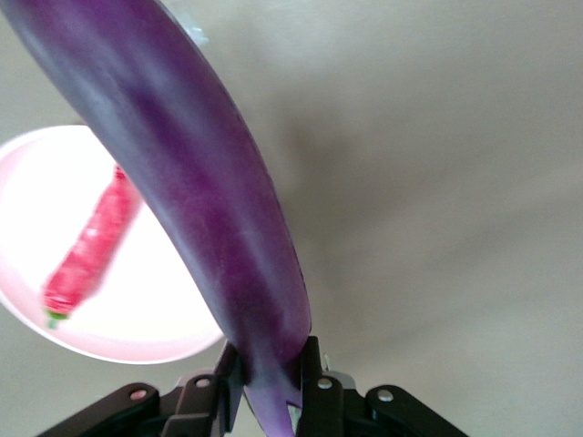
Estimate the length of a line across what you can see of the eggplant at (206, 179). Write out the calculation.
Physical size ≈ 3.6 cm
Opposite edges: (154, 212), (257, 148)
Size in pixels = √((257 - 154)² + (212 - 148)²) = 121 px
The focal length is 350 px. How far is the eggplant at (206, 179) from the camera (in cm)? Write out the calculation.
Distance = focal length × physical size / size in pixels = 350 × 3.6 / 121 = 10.4 cm
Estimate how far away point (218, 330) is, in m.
0.277
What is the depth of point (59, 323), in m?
0.288
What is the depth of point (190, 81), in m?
0.093
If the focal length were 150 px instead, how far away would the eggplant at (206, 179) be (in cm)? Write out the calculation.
Distance = focal length × physical size / size in pixels = 150 × 3.6 / 121 = 4.5 cm
